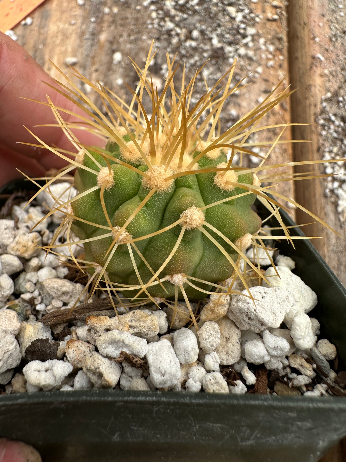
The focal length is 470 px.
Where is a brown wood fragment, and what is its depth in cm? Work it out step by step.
Position in the image: (75, 312)
Endpoints: (41, 321), (110, 302)
Span in the image = √((110 - 41)² + (321 - 302)²) = 72 px
Physical span ≈ 1.4 cm
Distance = focal length · physical span / span in the image = 470 · 1.4 / 72 = 9.1 cm
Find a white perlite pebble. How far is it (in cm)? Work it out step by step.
Position in the image: (260, 308)
Endpoints: (228, 315), (293, 300)
Span in the image = √((293 - 228)² + (315 - 300)²) = 67 px
Physical span ≈ 1.3 cm
Distance = focal length · physical span / span in the image = 470 · 1.3 / 67 = 9.1 cm
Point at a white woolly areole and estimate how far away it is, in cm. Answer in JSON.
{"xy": [157, 178], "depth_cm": 7.8}
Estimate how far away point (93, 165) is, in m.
0.085
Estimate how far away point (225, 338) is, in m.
0.092
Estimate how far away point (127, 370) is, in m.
0.087
